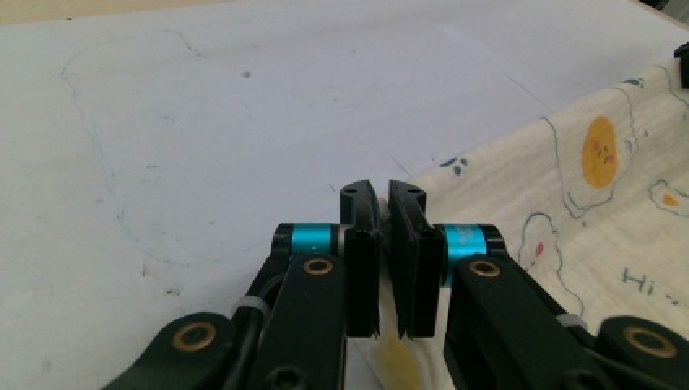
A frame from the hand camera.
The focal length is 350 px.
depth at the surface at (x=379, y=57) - 26.2 cm
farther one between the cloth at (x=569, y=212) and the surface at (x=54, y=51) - the surface at (x=54, y=51)
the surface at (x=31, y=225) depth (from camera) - 14.1 cm
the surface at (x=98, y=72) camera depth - 20.1 cm
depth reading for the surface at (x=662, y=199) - 21.3 cm
